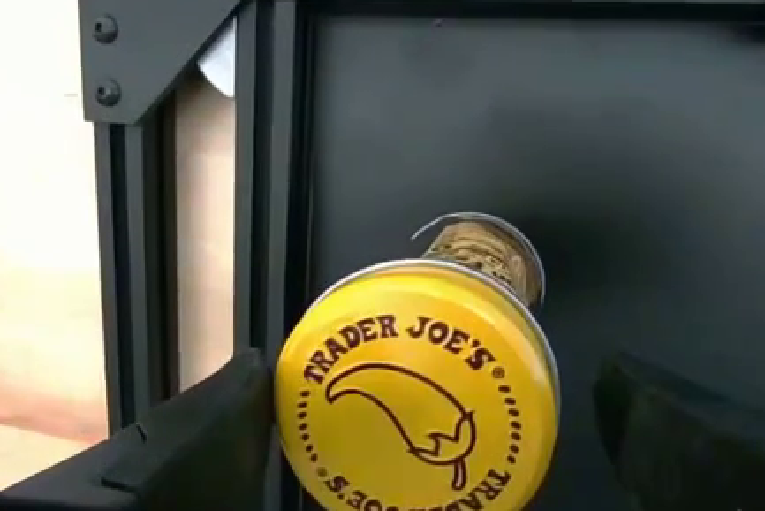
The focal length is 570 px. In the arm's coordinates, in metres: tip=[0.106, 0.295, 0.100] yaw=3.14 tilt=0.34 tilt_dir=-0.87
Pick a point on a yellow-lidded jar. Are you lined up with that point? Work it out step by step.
Yellow-lidded jar: pixel (419, 404)
Going straight down, the gripper lands at: (432, 379)
Error right in the image ~ 0.000 m
Error up in the image ~ 0.002 m
Image right, in the arm's axes = (cos(yaw), sin(yaw)) = (cos(3.14), sin(3.14)) = (-1.000, 0.002)
Image up, in the arm's axes = (-sin(yaw), cos(yaw)) = (-0.002, -1.000)
Move = error right * image right + error up * image up = 0.000 * (-1.000, 0.002) + 0.002 * (-0.002, -1.000) = (0.000, -0.002) m
Target = tip + move = (0.106, 0.295) + (0.000, -0.002) = (0.106, 0.293) m
Length of the move = sqrt(0.000**2 + (-0.002)**2) = 0.002 m
Lined up (within 0.02 m)? 0.002 < 0.02, so yes
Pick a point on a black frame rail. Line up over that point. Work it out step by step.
Black frame rail: pixel (272, 168)
Going straight down, the gripper lands at: (432, 379)
Error right in the image ~ -0.063 m
Error up in the image ~ 0.049 m
Image right, in the arm's axes = (cos(yaw), sin(yaw)) = (cos(3.14), sin(3.14)) = (-1.000, 0.002)
Image up, in the arm's axes = (-sin(yaw), cos(yaw)) = (-0.002, -1.000)
Move = error right * image right + error up * image up = -0.063 * (-1.000, 0.002) + 0.049 * (-0.002, -1.000) = (0.063, -0.049) m
Target = tip + move = (0.106, 0.295) + (0.063, -0.049) = (0.169, 0.246) m
Length of the move = sqrt(0.063**2 + (-0.049)**2) = 0.080 m
Already lined up (within 0.02 m)? 0.080 >= 0.02, so no
